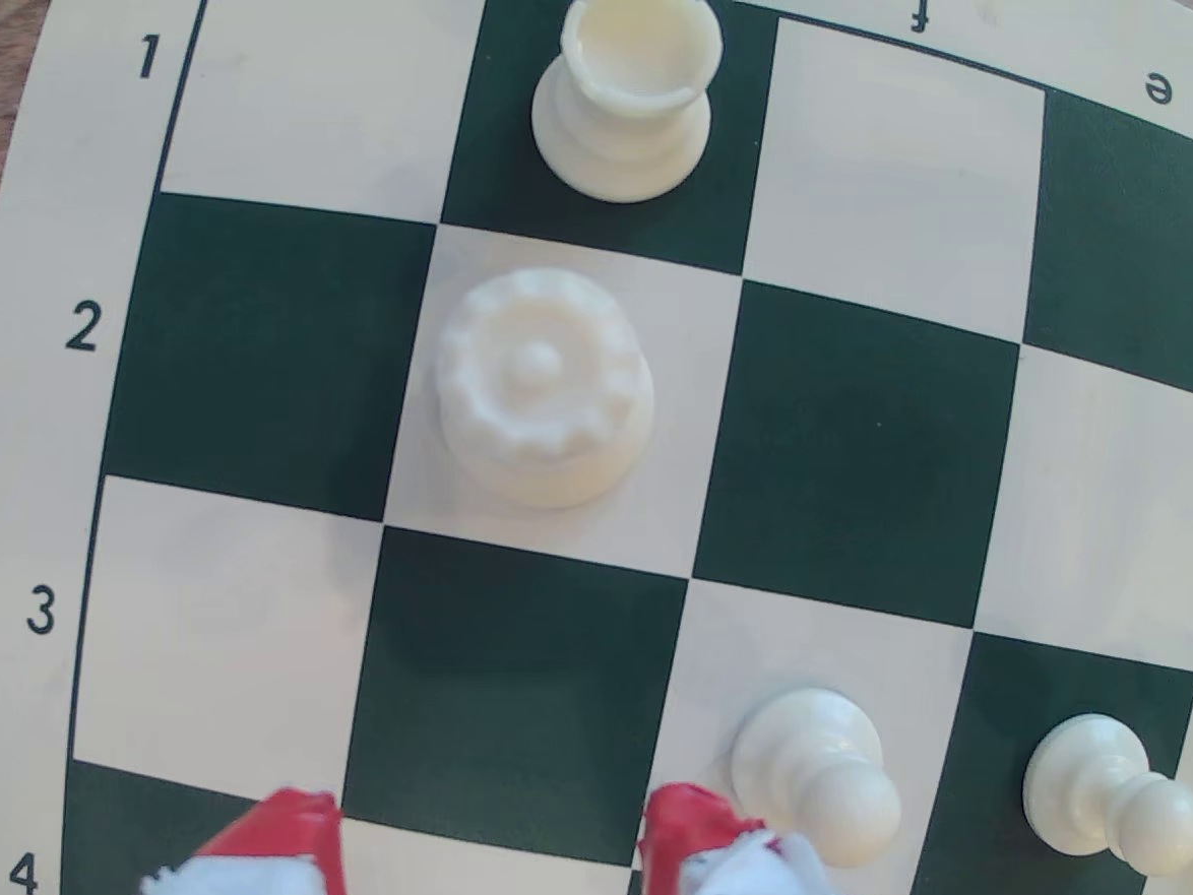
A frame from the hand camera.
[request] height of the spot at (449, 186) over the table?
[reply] 0.0 centimetres.
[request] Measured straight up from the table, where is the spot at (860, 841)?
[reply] 1.9 centimetres.
